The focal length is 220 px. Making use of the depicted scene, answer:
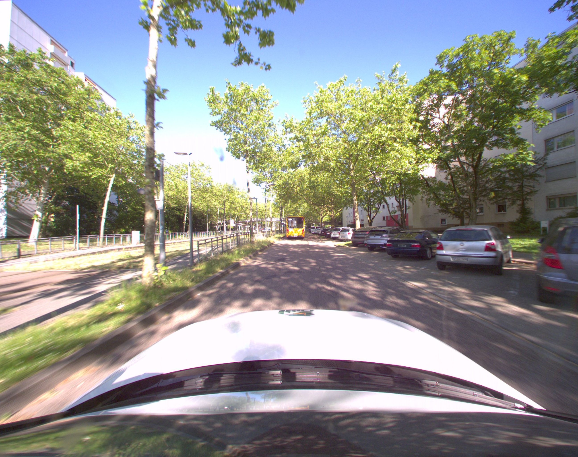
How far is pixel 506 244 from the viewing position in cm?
722

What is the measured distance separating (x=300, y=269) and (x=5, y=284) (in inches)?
350

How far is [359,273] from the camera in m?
7.24

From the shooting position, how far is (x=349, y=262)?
954 centimetres

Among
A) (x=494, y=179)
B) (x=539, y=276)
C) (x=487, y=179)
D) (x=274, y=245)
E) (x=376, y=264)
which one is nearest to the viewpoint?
(x=539, y=276)

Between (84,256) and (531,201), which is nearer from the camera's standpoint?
(84,256)

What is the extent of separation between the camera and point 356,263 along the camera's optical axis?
9.23m

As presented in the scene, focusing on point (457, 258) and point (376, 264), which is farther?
point (376, 264)

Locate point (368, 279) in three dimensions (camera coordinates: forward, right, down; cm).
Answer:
(638, 222, 151)

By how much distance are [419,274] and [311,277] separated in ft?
11.0

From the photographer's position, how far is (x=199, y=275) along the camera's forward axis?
6.30 metres

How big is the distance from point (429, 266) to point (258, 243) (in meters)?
11.2

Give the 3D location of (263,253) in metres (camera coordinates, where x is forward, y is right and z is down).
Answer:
(13.21, -1.79, 1.57)

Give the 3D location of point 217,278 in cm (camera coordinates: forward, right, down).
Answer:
(641, -224, 150)

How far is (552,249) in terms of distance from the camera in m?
3.81

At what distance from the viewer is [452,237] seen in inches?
274

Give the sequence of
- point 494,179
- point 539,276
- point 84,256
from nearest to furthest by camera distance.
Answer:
1. point 539,276
2. point 84,256
3. point 494,179

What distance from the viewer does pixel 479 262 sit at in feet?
20.8

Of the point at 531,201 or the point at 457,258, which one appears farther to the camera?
the point at 531,201

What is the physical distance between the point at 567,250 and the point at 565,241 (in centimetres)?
18

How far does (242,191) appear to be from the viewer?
2121 inches

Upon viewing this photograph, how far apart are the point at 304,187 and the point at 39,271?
26670mm

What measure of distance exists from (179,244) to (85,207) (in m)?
35.9
